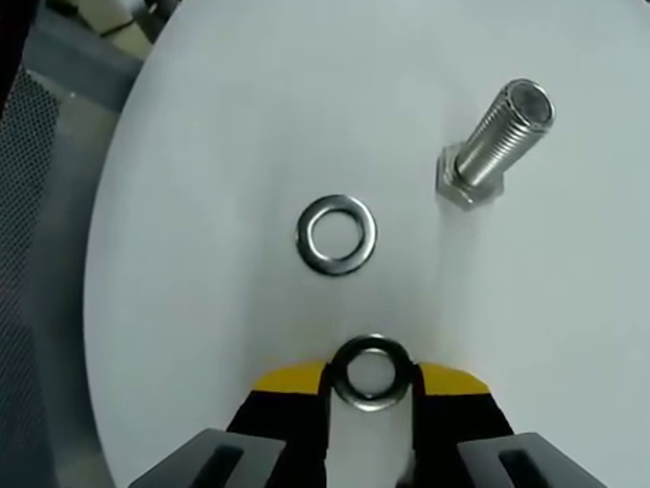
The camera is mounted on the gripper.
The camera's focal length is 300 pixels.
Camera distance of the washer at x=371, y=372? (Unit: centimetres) Its depth is about 12.3 cm.
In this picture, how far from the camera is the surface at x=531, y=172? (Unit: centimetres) The depth is 12.5 cm.
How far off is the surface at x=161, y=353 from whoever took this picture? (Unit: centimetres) I'd estimate 13.8 cm.
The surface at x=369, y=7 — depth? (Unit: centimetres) 15.3 cm.
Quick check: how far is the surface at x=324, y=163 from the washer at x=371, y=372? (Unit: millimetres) About 98 mm.
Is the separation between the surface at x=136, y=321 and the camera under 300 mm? yes
